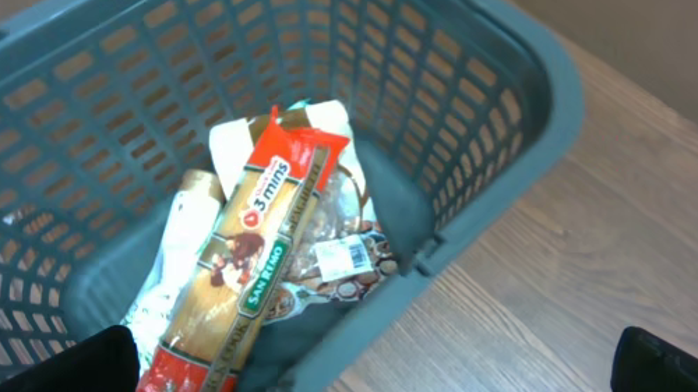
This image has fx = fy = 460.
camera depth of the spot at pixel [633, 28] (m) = 0.59
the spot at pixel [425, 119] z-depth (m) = 0.42
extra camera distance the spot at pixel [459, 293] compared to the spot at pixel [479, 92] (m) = 0.16
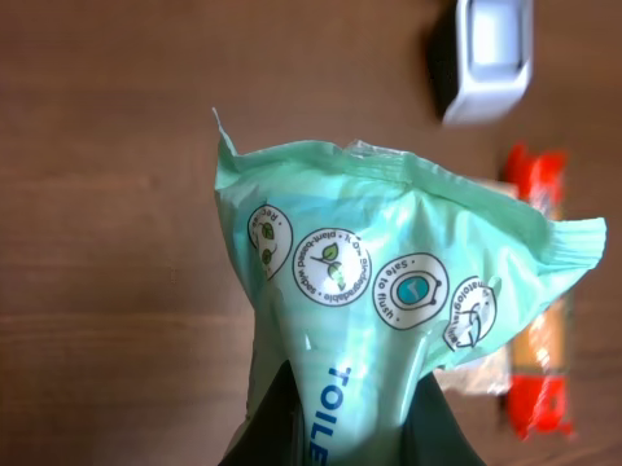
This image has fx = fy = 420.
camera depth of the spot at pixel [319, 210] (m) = 0.08
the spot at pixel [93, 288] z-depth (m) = 0.37
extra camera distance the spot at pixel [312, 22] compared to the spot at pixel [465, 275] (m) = 0.38
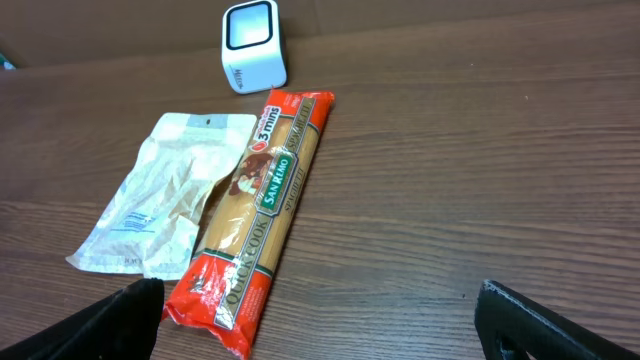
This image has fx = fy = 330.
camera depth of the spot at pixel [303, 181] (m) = 0.36
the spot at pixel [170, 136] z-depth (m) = 0.44
